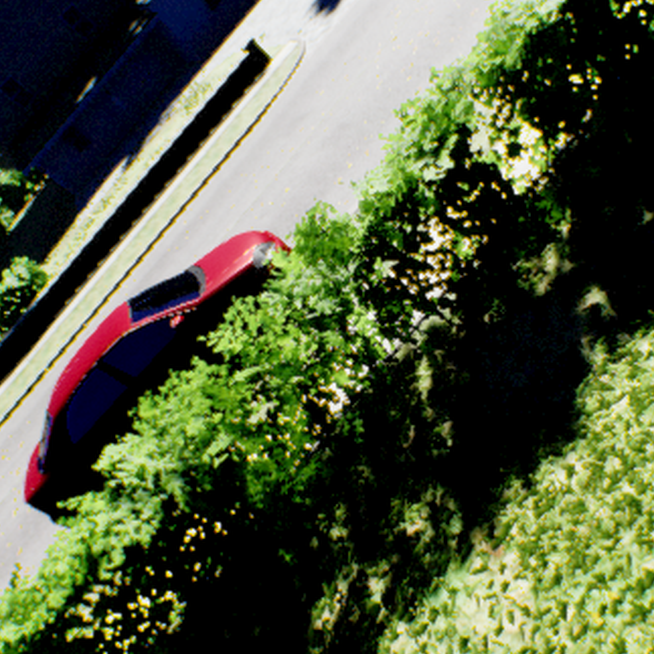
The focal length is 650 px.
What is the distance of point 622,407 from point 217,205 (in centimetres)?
1227

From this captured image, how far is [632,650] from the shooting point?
3.54 metres

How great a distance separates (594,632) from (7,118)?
39.4m

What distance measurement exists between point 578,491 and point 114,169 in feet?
104

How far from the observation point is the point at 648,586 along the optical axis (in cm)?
371

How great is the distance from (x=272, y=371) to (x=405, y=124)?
2.60 m

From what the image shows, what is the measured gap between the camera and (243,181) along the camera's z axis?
49.1 ft

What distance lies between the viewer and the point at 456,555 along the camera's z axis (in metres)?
4.87

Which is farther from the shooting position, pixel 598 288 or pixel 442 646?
pixel 598 288

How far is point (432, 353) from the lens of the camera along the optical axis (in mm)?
6462

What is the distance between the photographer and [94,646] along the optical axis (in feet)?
18.5

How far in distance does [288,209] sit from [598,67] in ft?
23.5

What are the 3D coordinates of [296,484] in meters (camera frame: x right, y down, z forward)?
(-0.23, 1.36, 5.65)

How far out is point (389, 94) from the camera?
11574 millimetres

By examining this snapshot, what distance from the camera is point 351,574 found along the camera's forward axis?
555 centimetres

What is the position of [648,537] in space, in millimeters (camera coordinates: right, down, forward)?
(1987, 1288, 3845)

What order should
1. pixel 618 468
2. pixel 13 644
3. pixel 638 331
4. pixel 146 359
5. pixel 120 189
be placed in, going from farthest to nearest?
pixel 120 189 > pixel 146 359 > pixel 13 644 > pixel 638 331 > pixel 618 468

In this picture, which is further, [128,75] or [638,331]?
[128,75]

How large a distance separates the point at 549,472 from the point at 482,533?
2.25ft

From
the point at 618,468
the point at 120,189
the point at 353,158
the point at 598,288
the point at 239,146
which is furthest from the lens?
the point at 120,189

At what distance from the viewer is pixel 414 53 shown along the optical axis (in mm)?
11862

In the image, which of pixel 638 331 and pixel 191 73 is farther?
pixel 191 73

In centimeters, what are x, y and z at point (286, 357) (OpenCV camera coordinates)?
(-37, 30, 653)
